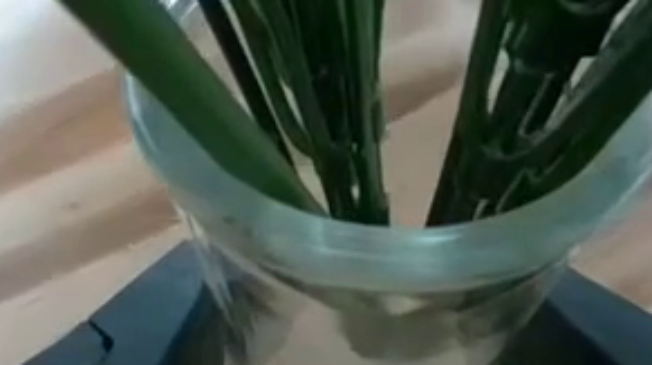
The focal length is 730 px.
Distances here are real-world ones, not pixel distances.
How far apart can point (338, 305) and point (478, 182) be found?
20mm

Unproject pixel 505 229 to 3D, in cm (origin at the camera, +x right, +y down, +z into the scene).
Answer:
(1.6, 0.4, 6.5)

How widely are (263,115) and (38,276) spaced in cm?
17.9

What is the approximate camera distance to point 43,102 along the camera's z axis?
281mm

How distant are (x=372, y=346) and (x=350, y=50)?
3.1 centimetres

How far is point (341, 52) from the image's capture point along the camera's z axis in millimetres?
71

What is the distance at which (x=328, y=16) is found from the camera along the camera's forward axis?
6.9 centimetres

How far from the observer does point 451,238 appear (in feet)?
0.213

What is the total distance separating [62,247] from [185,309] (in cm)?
17.4

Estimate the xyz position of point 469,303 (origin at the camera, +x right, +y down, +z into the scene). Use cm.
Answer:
(1.4, 1.1, 7.0)

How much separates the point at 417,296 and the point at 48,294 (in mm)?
187

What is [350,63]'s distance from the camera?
0.072m

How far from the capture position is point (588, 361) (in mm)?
75

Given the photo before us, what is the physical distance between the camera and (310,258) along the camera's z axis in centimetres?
6.5

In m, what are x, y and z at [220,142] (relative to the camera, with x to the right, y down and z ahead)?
(-0.010, -0.004, 0.066)

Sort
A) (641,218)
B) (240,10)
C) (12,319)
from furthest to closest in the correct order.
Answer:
(641,218) → (12,319) → (240,10)

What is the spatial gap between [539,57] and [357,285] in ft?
0.086

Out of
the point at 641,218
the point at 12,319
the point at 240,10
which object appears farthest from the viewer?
the point at 641,218

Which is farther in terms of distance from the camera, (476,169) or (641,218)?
(641,218)

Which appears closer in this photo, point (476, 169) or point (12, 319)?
point (476, 169)

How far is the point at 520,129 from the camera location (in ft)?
0.234

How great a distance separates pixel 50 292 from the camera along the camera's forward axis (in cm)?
22.6
